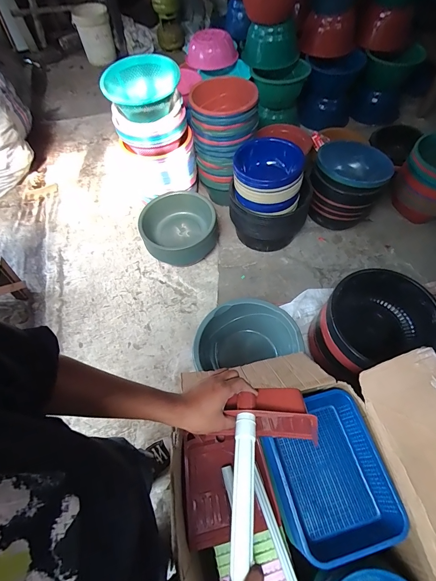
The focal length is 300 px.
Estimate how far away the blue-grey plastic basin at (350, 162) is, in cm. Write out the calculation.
Edges: (316, 157), (393, 173)
Actual size ≈ 41.9 cm
Size in pixels = √((393 − 316)² + (173 − 157)²) = 79 px
Distance from the camera = focal length × actual size ÷ size in pixels = 300 × 41.9 ÷ 79 = 159.1 cm
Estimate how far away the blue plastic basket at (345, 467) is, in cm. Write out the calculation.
Edges: (305, 397), (364, 557)
Actual size ≈ 46.3 cm
Size in pixels = √((364 − 305)² + (557 − 397)²) = 171 px
Distance from the camera = focal length × actual size ÷ size in pixels = 300 × 46.3 ÷ 171 = 81.2 cm
